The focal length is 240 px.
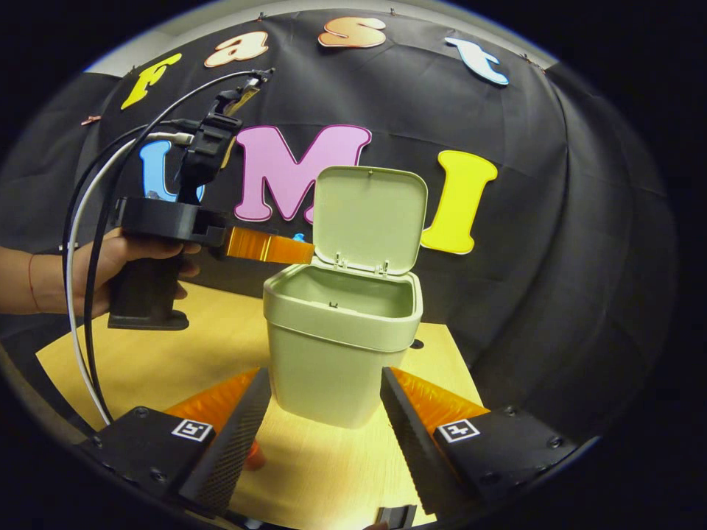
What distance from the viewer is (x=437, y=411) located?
0.085m

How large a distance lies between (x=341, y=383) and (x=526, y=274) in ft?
2.212

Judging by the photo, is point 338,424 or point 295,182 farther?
point 295,182

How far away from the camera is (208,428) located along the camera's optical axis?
55 mm

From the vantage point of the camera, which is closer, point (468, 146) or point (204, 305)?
point (468, 146)

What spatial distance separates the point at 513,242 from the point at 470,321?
0.323m

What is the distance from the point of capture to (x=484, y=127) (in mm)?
434

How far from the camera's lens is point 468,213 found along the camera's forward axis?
0.539 m

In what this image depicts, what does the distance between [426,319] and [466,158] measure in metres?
0.546

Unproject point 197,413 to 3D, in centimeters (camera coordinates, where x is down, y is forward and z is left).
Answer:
(7.7, 6.8, 6.8)

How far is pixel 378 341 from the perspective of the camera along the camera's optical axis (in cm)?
24.2

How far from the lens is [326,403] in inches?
11.91

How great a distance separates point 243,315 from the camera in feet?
2.105

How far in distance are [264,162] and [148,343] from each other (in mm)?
620

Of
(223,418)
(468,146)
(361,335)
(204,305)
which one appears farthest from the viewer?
(204,305)

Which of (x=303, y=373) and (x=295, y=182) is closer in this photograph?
(x=303, y=373)

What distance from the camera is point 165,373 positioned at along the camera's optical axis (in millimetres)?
332

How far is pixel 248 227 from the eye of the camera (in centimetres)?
60.2

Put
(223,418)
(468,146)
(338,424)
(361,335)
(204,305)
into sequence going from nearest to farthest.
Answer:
(223,418) < (361,335) < (338,424) < (468,146) < (204,305)

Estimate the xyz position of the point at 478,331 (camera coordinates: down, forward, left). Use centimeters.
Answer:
(25.6, 71.5, -44.5)

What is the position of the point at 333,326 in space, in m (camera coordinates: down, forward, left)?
(0.076, 0.248, 0.021)

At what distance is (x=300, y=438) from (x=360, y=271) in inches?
13.99
